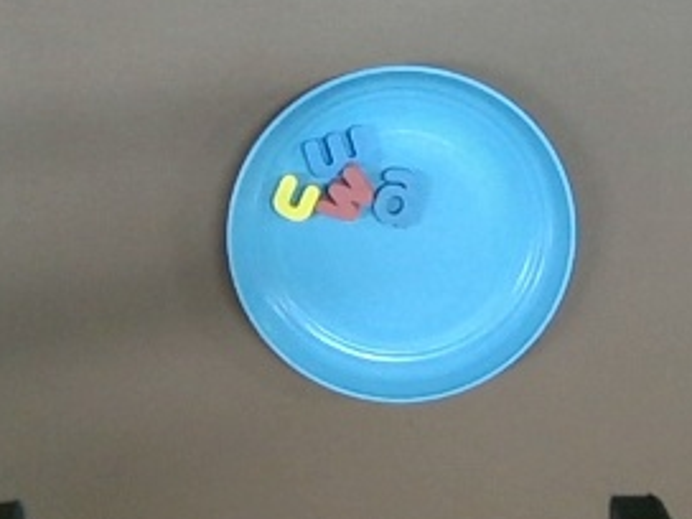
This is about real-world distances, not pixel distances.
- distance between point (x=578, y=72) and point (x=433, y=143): 9.3 centimeters
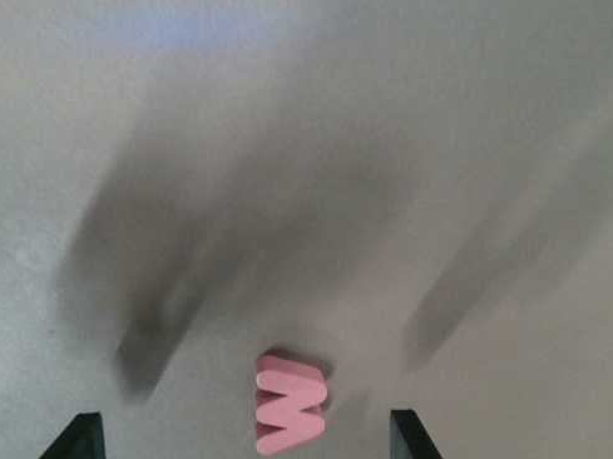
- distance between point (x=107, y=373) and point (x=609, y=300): 17.6 centimeters
